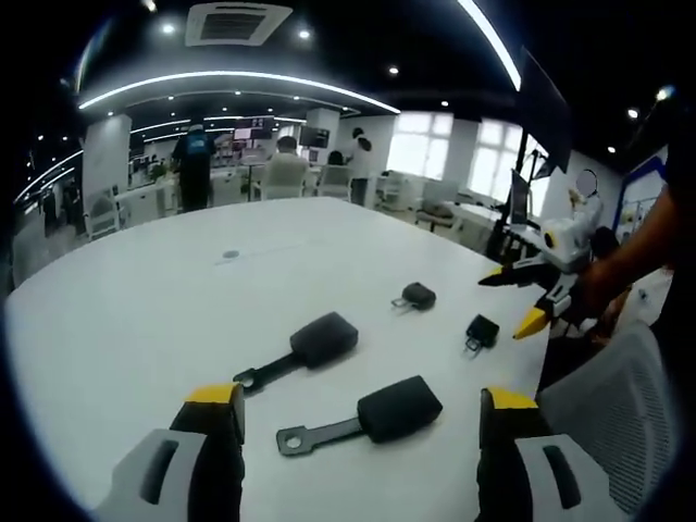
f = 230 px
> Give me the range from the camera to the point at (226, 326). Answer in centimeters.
about 27.6 cm
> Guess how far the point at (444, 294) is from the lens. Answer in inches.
about 17.6 in
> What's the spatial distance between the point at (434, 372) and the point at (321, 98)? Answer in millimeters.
about 6057 mm
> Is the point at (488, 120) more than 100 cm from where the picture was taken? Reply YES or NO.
YES
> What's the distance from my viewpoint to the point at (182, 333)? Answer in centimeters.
about 24.2 cm
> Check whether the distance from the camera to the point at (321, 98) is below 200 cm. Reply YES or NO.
NO
